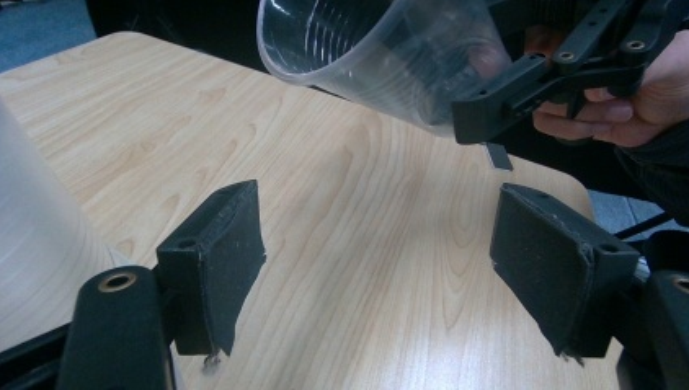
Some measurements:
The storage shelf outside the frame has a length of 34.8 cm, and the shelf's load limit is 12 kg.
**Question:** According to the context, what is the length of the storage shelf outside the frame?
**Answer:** The storage shelf has a length of 34.8 cm.

**Question:** In this picture, how far from the camera is the spot at pixel (229, 20) in m? Digits only.
**Answer:** 1.19

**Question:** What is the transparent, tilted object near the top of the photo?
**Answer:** A clear plastic cup

**Question:** Is the held cup at (382, 54) nearer the camera than the spot at pixel (490, 323), or is it the reverse?
**Answer:** held cup at (382, 54)

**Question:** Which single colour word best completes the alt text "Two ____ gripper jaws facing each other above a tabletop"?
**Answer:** Black

**Question:** What is the distance between the camera and the spot at pixel (606, 301) in m? Digits only.
**Answer:** 0.06

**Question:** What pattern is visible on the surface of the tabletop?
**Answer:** Wood grain

**Question:** Work out how far the spot at pixel (595, 69) is from the camera's viewpoint. In m, please. Digits only.
**Answer:** 0.14

